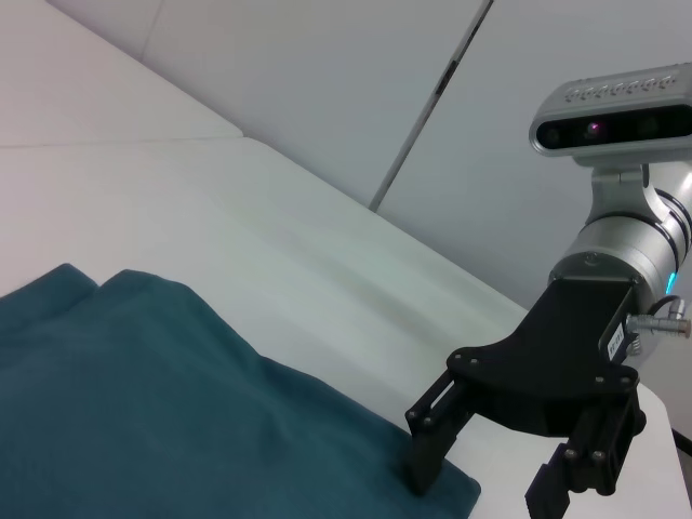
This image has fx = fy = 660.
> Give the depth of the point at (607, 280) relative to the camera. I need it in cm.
Estimated at 36.7 centimeters.
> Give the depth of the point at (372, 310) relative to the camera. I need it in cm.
Estimated at 55.4 centimeters.
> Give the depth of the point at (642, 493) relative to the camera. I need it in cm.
Estimated at 50.6 centimeters.
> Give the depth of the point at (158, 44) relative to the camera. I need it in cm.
Estimated at 87.3 centimeters.
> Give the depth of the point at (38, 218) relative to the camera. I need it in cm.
Estimated at 42.4 centimeters.
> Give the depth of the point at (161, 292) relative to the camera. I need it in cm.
Estimated at 41.8 centimeters.
